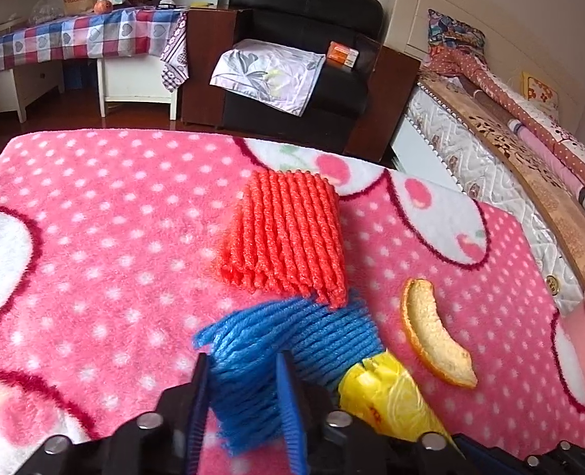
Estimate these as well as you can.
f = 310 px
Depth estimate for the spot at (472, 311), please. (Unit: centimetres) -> 19.2 centimetres.
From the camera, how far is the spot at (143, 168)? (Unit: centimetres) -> 19.5 centimetres.
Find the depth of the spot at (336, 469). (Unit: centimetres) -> 6.0 centimetres.
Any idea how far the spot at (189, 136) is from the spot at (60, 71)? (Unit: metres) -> 1.941 metres.
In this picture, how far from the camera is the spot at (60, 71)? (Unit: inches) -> 52.1 inches.
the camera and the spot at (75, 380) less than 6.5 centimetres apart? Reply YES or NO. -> NO.
